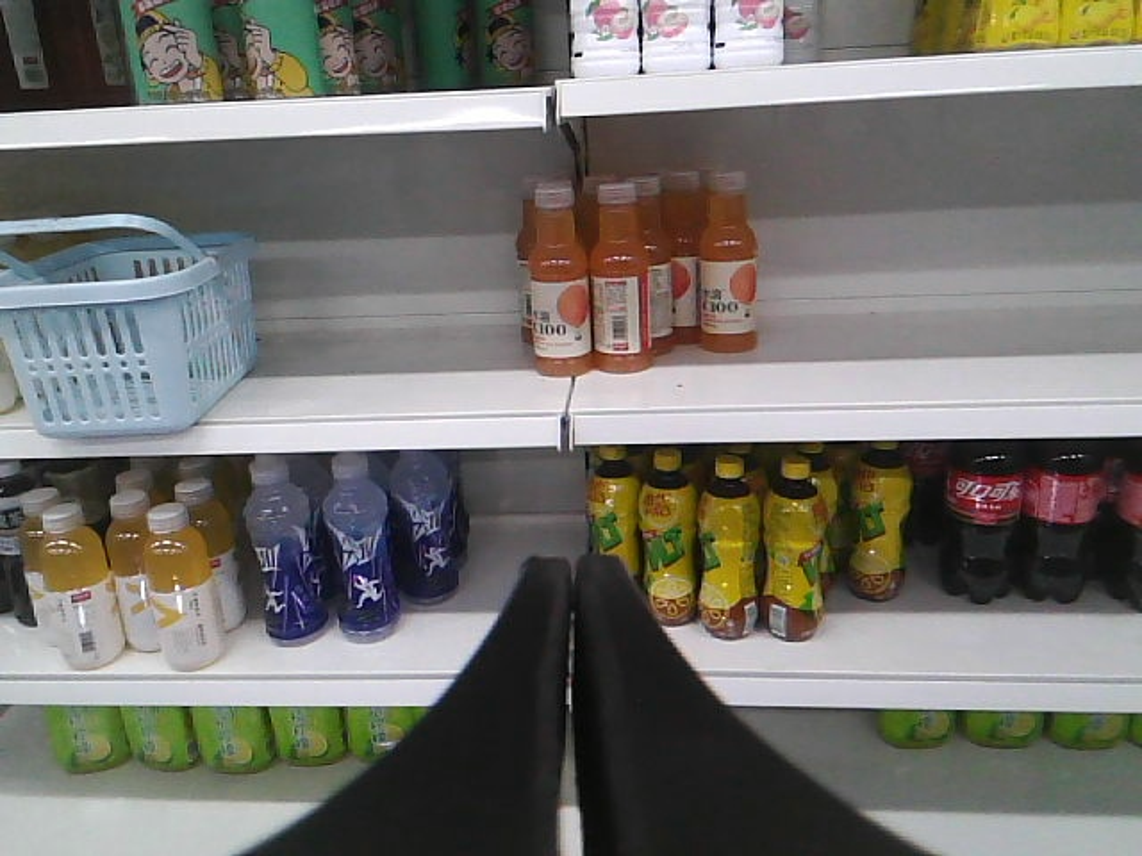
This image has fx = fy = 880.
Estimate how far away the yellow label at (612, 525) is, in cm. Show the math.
Actual size: about 5.4 cm
Edge pixels: (591, 525), (637, 525)
Size in pixels = 637 - 591 = 46 px
Depth = focal length * actual size / size in pixels = 880 * 5.4 / 46 = 103.3 cm
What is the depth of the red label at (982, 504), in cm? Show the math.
Actual size: about 5.7 cm
Edge pixels: (981, 525), (985, 475)
Size in pixels = sqrt((985 - 981)^2 + (525 - 475)^2) = 50 px
Depth = focal length * actual size / size in pixels = 880 * 5.7 / 50 = 100.3 cm
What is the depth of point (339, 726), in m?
1.185
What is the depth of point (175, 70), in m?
0.774
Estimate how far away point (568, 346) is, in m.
0.934
